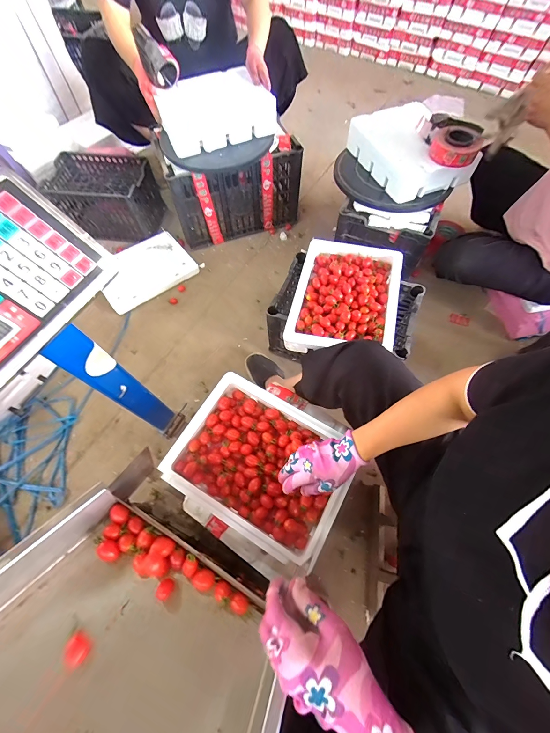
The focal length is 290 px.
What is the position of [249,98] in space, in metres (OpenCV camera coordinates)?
(-0.078, -0.835, 0.905)

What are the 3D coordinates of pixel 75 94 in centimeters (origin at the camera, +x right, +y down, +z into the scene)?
(-97.7, -133.2, 141.8)

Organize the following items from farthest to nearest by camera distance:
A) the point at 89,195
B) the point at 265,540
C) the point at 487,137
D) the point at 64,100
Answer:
1. the point at 64,100
2. the point at 89,195
3. the point at 487,137
4. the point at 265,540

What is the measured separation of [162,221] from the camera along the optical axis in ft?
4.15

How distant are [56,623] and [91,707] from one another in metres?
0.10

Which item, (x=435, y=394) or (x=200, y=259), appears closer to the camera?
(x=435, y=394)

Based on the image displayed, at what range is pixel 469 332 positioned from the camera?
985 mm

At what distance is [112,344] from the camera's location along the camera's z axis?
1029 mm

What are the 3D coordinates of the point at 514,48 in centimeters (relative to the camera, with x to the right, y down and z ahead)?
(111.8, -148.8, 135.6)

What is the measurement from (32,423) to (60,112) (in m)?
1.55

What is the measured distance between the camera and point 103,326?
3.366 feet

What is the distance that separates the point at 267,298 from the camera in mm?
1085

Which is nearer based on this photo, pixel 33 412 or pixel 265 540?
pixel 265 540

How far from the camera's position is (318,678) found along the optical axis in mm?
260

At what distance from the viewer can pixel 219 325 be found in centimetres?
105.0

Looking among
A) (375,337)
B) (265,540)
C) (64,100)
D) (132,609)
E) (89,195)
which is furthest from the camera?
(64,100)

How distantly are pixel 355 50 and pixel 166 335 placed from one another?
6.584 feet

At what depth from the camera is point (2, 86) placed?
126.8 centimetres

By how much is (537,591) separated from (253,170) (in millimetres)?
1189

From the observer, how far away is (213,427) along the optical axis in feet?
2.06

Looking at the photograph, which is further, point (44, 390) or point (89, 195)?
point (89, 195)

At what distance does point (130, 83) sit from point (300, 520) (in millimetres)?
1480

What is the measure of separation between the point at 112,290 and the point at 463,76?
208.9cm
